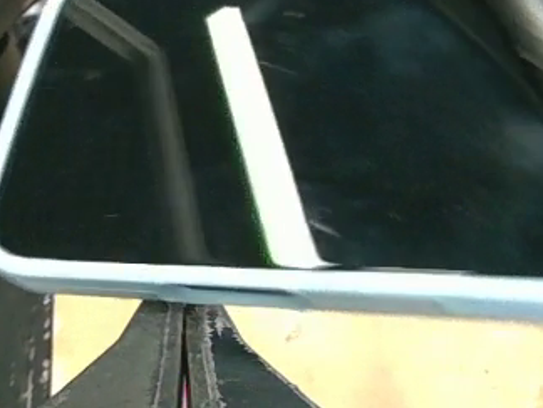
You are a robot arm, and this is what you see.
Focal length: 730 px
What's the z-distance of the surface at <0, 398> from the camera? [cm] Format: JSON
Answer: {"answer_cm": 38.9}
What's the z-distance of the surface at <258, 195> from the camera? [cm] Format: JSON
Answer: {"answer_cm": 11.9}
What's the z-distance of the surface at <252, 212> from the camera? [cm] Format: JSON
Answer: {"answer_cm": 11.7}
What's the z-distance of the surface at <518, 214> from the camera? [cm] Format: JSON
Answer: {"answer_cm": 10.7}
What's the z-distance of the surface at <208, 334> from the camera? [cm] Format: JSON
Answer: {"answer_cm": 10.9}
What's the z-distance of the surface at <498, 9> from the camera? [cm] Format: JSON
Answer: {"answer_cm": 11.9}
